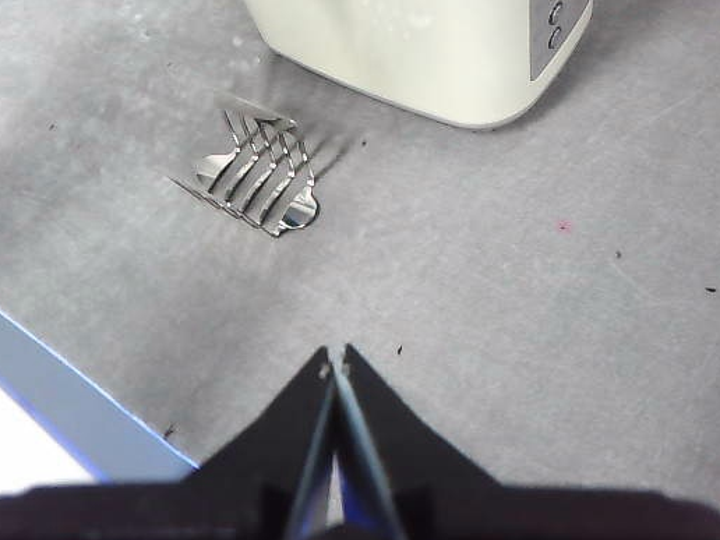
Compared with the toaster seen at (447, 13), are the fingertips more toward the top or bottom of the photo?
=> bottom
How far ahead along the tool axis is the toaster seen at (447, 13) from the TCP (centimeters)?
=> around 26.7 centimeters
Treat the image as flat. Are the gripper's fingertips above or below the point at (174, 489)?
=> above
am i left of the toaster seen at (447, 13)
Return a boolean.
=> true
